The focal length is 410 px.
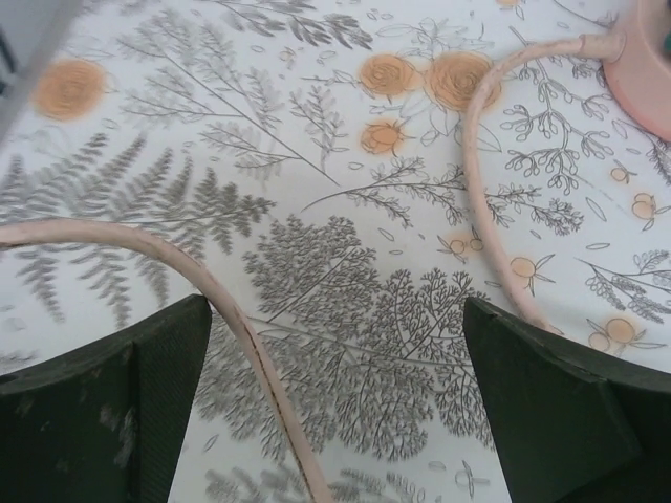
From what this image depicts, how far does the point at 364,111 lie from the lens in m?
0.22

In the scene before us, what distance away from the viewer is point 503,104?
0.701 ft

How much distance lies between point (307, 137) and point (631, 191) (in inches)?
6.33

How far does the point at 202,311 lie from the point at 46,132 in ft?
0.53

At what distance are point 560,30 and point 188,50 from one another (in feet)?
0.69

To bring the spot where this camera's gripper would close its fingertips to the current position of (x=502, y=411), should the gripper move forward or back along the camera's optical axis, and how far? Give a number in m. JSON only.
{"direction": "back", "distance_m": 0.038}

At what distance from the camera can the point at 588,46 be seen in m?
0.21

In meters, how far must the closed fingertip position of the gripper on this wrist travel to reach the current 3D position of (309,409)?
0.05

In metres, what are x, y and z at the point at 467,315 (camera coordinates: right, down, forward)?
(0.048, 0.022, 0.144)

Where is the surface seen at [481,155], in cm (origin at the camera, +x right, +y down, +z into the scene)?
(7.5, -4.9, 20.5)

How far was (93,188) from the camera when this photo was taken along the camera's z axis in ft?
0.69

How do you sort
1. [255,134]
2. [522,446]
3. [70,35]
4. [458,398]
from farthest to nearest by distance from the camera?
[70,35], [255,134], [458,398], [522,446]

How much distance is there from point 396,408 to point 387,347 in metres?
0.03

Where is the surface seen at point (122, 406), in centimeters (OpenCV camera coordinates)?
(-4.6, 3.4, 9.0)

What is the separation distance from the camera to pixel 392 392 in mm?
173

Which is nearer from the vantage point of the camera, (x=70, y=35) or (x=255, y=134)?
(x=255, y=134)

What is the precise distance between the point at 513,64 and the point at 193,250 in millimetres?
190

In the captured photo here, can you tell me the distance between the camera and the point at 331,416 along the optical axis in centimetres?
17.2

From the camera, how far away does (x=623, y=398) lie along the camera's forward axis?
2.53 inches

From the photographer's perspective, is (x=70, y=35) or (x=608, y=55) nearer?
(x=608, y=55)

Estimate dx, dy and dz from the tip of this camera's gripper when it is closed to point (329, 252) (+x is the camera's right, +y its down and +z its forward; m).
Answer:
(-0.002, -0.019, 0.044)

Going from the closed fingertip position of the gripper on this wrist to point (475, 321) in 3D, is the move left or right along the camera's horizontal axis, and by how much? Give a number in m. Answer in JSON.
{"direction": "right", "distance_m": 0.046}

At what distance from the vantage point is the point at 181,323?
4.84 inches

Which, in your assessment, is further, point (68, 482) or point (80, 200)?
point (80, 200)

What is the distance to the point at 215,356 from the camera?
181 millimetres

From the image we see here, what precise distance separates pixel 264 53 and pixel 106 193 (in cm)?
11.5

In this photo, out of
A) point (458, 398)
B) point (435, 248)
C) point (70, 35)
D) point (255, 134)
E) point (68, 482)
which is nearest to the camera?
point (68, 482)
